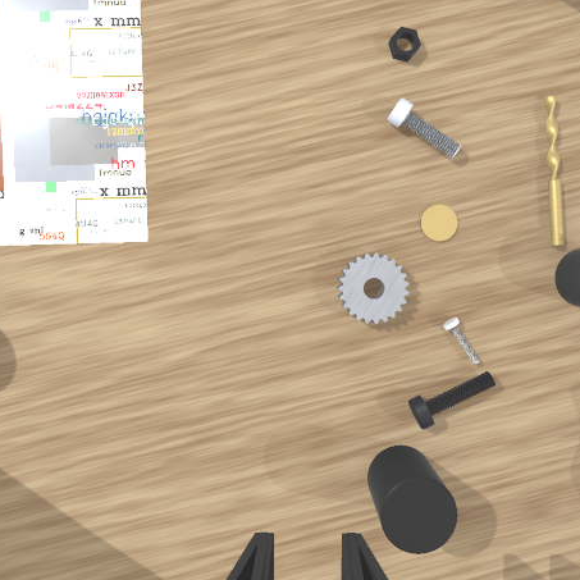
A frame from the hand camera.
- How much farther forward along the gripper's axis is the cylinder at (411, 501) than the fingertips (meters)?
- 0.125 meters
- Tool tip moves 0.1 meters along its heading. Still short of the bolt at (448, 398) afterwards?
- yes
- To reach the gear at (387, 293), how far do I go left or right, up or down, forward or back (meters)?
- right 0.045 meters / up 0.061 meters / forward 0.166 meters
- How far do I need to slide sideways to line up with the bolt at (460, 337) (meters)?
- right 0.090 meters
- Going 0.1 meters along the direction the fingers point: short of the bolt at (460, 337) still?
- yes
